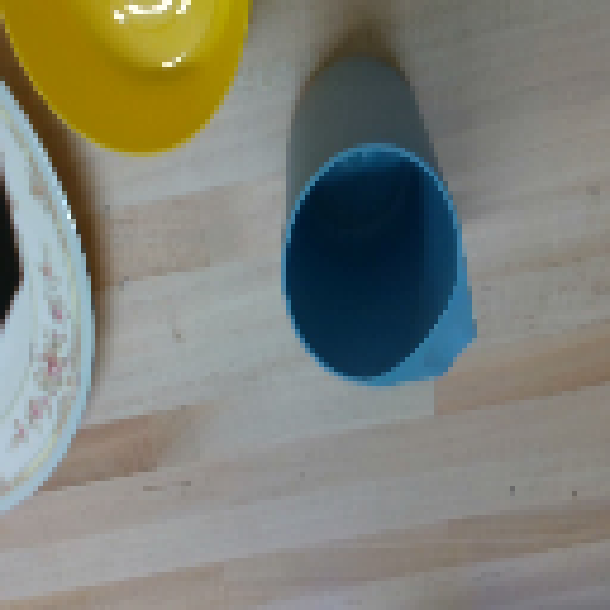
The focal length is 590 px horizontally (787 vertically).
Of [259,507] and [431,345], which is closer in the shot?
[431,345]

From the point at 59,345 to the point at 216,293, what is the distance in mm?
102

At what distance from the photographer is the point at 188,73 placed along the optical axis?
1.040ft

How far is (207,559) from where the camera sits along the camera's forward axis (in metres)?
0.45

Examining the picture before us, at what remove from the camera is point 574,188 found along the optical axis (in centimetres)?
34.6

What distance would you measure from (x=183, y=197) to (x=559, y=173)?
219 mm

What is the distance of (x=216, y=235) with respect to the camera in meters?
0.35

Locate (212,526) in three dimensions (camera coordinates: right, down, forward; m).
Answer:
(-0.069, 0.123, 0.436)

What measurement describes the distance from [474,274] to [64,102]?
0.796 ft

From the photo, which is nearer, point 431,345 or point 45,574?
point 431,345

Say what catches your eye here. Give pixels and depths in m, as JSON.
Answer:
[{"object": "blue cup", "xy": [374, 264], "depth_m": 0.329}]

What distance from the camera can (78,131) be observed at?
0.29 meters

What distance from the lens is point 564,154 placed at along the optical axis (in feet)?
1.11

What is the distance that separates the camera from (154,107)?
0.31 meters

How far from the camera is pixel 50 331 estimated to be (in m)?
0.37

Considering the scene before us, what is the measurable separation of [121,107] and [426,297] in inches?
6.80

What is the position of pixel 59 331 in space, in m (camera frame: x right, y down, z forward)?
(-0.153, 0.013, 0.369)
